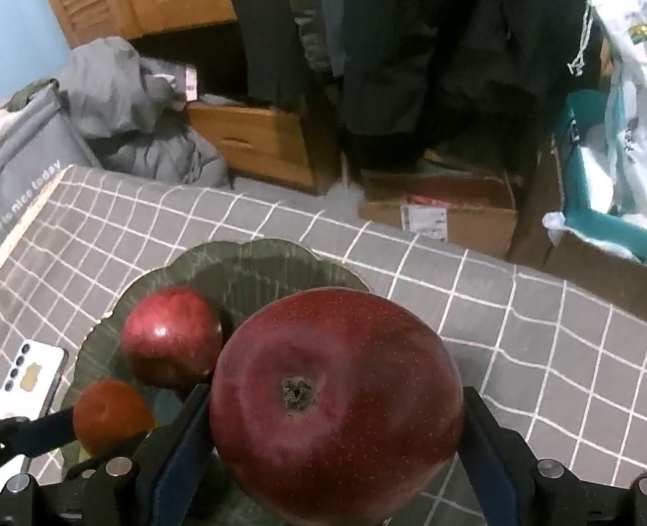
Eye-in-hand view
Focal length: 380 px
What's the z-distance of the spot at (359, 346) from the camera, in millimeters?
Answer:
82 millimetres
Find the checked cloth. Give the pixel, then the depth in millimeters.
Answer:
(564, 327), 210 millimetres
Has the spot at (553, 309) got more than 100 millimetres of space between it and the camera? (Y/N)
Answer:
Y
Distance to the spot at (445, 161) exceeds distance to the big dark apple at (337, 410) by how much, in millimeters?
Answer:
640 millimetres
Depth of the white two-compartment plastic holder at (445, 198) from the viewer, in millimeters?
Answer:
no white two-compartment plastic holder in this image
